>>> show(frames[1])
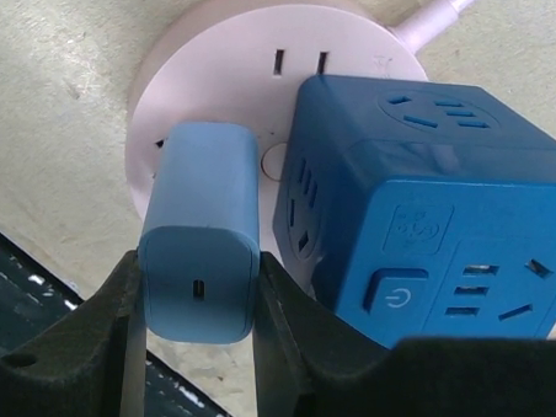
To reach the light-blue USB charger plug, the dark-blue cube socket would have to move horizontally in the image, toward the left.
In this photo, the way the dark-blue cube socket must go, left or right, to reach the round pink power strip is left.
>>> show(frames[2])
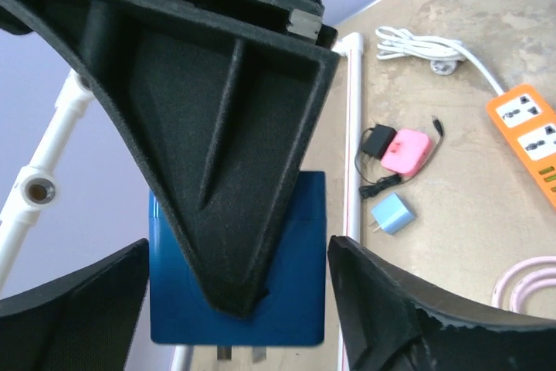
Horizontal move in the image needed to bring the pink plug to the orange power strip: right.
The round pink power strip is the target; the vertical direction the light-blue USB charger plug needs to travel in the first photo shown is up.
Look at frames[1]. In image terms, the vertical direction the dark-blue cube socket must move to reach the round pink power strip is up.
